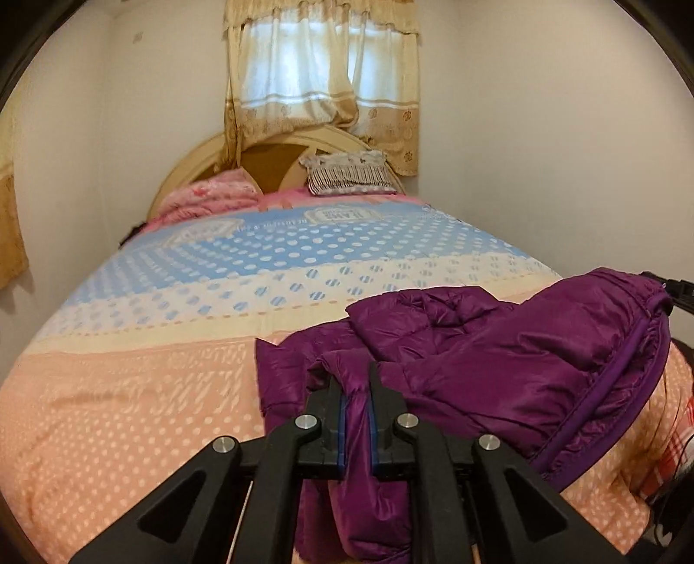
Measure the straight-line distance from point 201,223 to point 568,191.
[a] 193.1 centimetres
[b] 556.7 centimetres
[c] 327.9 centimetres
a

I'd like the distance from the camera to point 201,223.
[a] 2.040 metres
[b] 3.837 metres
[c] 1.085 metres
c

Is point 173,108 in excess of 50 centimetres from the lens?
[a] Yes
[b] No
a

